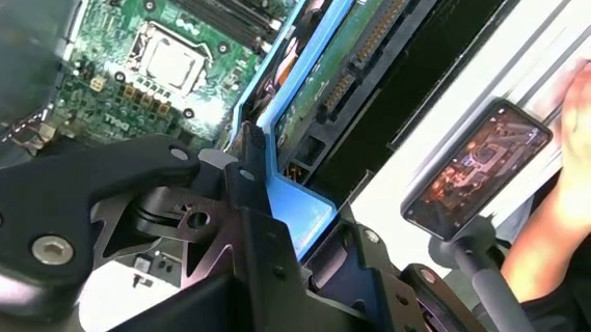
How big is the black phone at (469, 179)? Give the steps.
Physical size ≈ 16.3 cm
Edges: (426, 230), (527, 114)
Size in pixels = √((527 - 426)² + (230 - 114)²) = 154 px
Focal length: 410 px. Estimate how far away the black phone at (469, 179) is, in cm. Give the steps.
Distance = focal length × physical size / size in pixels = 410 × 16.3 / 154 = 43.4 cm
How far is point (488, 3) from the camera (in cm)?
10.9
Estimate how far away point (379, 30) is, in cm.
11.8
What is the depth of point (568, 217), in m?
0.47
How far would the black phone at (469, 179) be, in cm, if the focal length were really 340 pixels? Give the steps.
Distance = focal length × physical size / size in pixels = 340 × 16.3 / 154 = 36.0 cm
